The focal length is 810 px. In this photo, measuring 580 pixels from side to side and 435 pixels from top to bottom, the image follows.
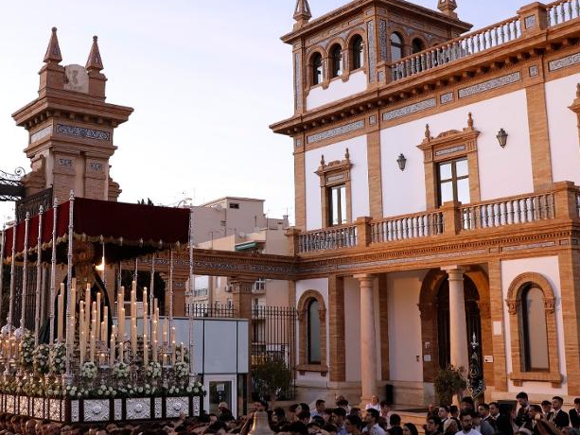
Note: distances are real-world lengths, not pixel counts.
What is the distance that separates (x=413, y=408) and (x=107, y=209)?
14231mm

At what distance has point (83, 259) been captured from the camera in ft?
45.1

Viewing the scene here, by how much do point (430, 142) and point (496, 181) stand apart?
7.95 feet

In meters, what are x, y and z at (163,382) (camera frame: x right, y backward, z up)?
(-1.99, -12.69, -2.59)

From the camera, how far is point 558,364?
19.7 metres

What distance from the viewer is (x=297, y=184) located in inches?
1148

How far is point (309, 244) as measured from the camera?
1062 inches

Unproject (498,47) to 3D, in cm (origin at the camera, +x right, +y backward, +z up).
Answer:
(563, -2291, 465)

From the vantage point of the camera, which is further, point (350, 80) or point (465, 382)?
point (350, 80)

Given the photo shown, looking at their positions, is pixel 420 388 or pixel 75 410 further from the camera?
pixel 420 388

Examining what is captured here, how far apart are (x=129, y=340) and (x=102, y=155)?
665cm

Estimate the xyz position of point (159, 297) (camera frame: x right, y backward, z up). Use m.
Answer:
(-4.05, -24.95, -2.48)

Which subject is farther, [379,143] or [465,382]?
[379,143]

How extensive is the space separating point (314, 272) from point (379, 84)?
20.8ft

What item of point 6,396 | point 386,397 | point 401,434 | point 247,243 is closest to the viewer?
point 401,434

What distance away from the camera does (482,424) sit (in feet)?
38.0

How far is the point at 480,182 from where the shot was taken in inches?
937

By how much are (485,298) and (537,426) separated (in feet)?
45.5

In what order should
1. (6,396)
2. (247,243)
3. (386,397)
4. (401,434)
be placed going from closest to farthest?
(401,434) → (6,396) → (386,397) → (247,243)

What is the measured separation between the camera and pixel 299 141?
1151 inches

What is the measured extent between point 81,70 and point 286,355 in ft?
40.2

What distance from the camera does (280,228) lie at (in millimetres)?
52968

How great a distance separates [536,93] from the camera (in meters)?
22.5
